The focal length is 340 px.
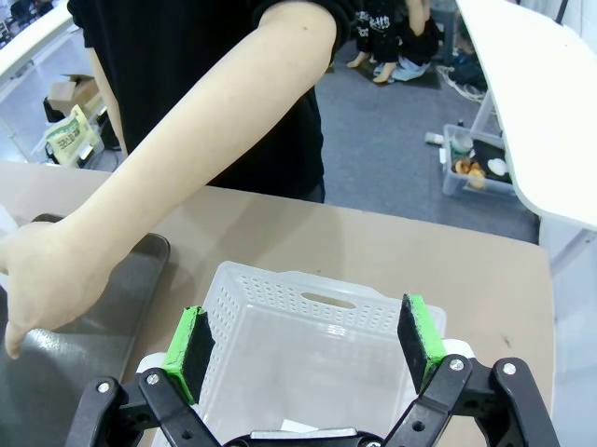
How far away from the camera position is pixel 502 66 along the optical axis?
614mm

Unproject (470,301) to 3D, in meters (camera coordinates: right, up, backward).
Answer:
(0.198, -0.080, -0.350)

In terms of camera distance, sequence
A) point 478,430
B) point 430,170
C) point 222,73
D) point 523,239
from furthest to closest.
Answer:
1. point 430,170
2. point 523,239
3. point 478,430
4. point 222,73

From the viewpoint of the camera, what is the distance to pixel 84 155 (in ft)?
5.450

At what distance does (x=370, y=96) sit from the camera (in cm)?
197.2

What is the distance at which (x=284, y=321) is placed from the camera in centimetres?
35.4

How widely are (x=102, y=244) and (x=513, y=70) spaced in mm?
845

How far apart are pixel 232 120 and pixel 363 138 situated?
1.626 meters

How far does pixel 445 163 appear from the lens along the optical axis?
1.526 meters

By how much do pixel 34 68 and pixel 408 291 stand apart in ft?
15.202

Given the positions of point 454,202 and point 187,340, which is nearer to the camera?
point 187,340

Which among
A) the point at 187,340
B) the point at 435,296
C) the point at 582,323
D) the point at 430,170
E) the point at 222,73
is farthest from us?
the point at 430,170

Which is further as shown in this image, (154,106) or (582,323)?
(582,323)

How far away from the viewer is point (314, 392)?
311 millimetres

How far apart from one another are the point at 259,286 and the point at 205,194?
0.193 metres

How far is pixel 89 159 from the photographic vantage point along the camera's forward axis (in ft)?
5.785

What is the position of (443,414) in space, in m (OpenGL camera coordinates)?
(0.040, -0.050, -0.077)

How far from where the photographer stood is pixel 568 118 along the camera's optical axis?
1.716ft

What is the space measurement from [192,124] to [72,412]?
353 millimetres

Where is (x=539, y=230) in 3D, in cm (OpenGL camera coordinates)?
(117.6, 0.7, -135.6)

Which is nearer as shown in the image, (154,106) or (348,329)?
(348,329)

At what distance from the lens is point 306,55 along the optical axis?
26.3 cm

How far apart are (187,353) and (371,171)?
62.94 inches
